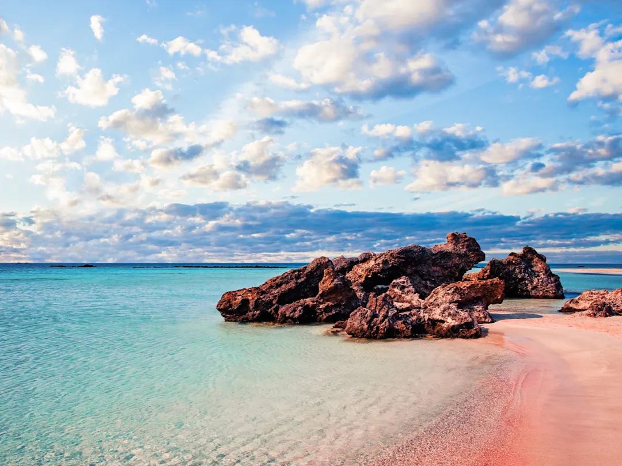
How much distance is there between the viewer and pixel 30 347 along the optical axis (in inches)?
432

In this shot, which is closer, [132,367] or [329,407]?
[329,407]

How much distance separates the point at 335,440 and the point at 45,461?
3.54 metres

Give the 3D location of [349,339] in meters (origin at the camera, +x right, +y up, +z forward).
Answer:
(1.15, -3.20, 12.03)

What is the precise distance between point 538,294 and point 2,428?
26.6 meters

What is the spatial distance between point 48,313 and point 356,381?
1612 cm

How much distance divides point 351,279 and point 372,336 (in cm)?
741

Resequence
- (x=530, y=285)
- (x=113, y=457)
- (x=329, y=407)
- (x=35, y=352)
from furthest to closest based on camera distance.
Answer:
(x=530, y=285) → (x=35, y=352) → (x=329, y=407) → (x=113, y=457)

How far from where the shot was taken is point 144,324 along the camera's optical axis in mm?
15312

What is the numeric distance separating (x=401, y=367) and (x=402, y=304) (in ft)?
20.7

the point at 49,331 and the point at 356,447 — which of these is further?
the point at 49,331

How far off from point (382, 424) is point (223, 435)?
2.22 m

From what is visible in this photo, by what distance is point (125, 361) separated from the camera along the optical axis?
9.59 metres

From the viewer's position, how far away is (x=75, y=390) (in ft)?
24.1

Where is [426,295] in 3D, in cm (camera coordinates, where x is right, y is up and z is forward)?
(538, -291, 1864)

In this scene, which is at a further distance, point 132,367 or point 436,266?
point 436,266

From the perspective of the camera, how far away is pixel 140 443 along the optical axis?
5.24m

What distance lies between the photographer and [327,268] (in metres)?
15.9

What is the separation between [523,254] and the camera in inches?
1040

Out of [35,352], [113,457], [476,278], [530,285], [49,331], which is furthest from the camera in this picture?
[530,285]

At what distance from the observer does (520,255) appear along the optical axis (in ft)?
86.0

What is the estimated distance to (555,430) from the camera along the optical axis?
5234 millimetres

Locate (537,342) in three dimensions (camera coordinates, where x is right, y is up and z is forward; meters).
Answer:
(6.24, -3.00, 11.02)
